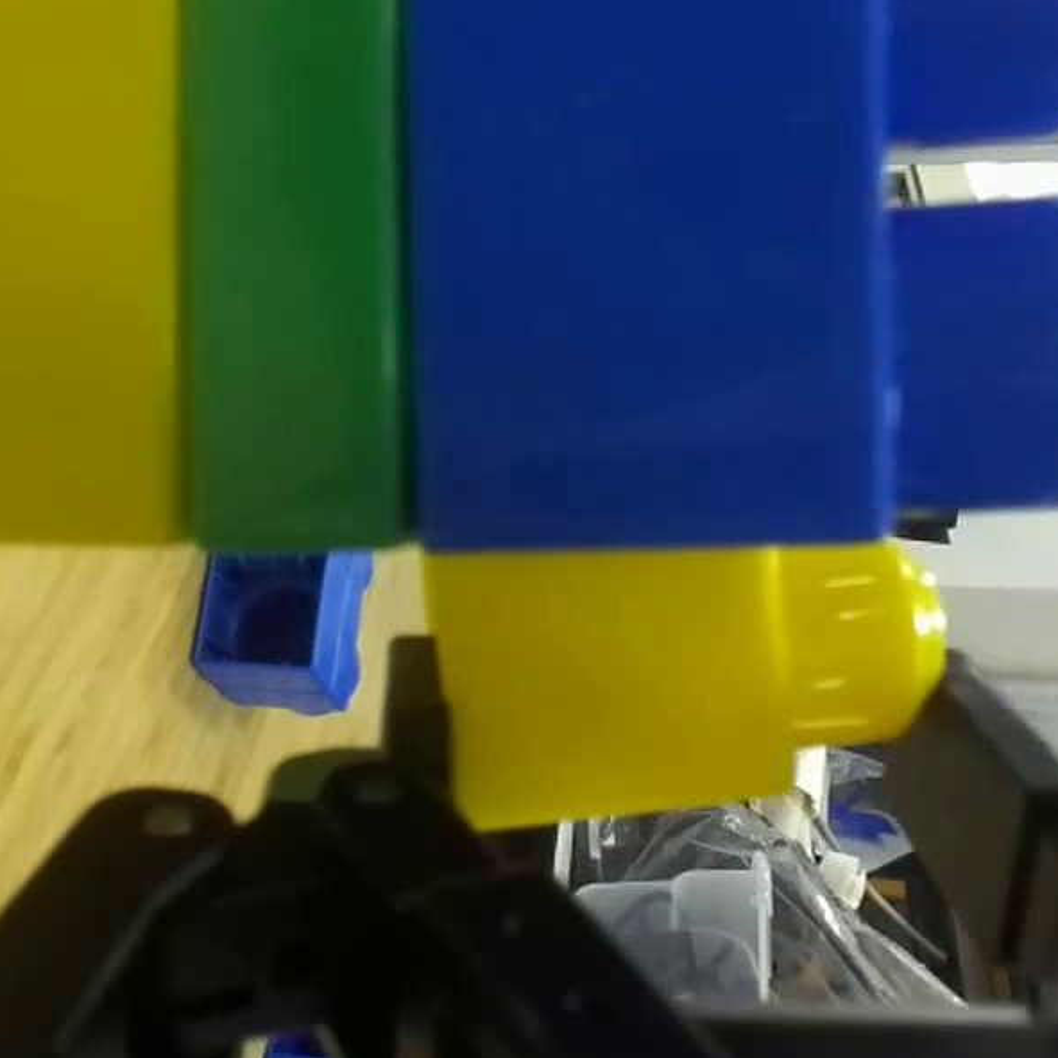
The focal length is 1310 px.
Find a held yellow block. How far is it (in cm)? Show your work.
Pixel: (613, 679)
Opposite edges: (445, 693), (941, 675)
Size in the image = √((941 − 445)² + (693 − 675)²) = 496 px
Physical size ≈ 5.7 cm
Distance from the camera = focal length × physical size ÷ size in the image = 1310 × 5.7 ÷ 496 = 15.1 cm
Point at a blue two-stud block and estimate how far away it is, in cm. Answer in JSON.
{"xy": [650, 230], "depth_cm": 10.9}
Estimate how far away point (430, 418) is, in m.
0.114
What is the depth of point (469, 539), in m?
0.117
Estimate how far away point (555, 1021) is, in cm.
8.5
